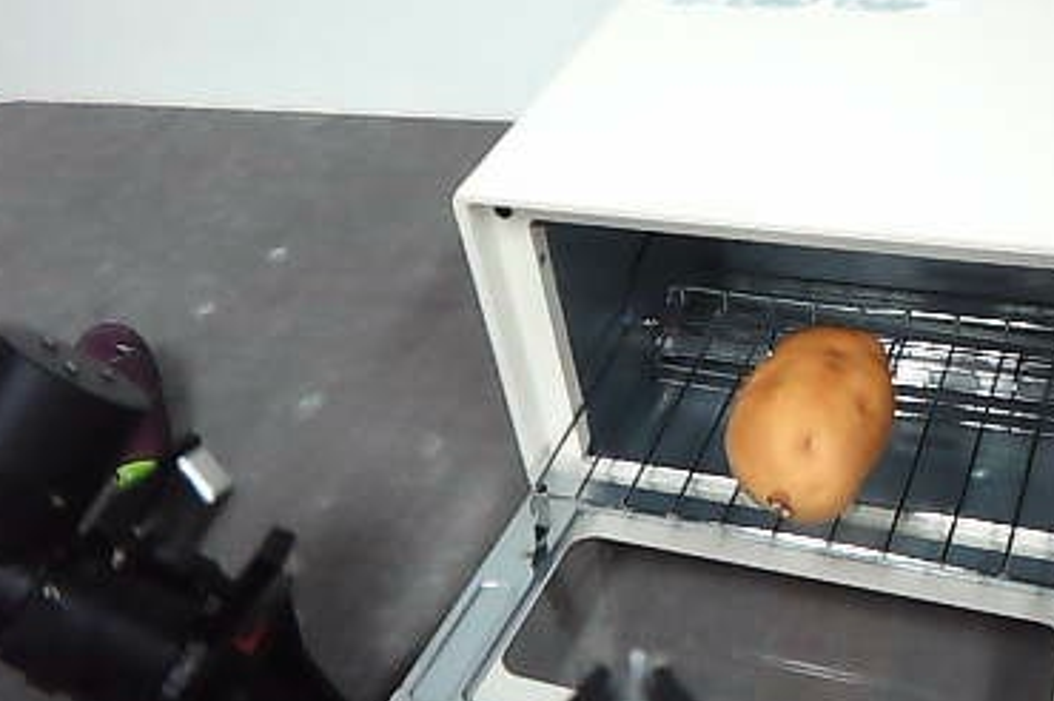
* **width of the potato at (x=810, y=414) (centimeters):** 5.9
* **camera range to the potato at (x=810, y=414) (centimeters):** 50.3
